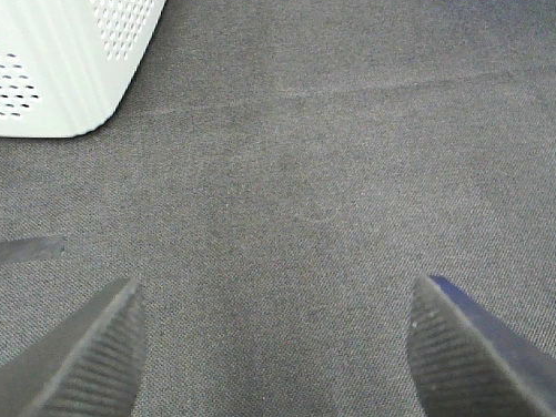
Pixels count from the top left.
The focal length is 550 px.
### The spot at (107, 49) — depth in centimetres?
Roughly 38.0 cm.

### Please report the distance between the lens and the spot at (452, 408). Report lengths in centimetres.
Roughly 10.1 cm.

### Please tell me the depth of the spot at (43, 370) as seen from the camera. Report lengths in centimetres.
Roughly 8.1 cm.

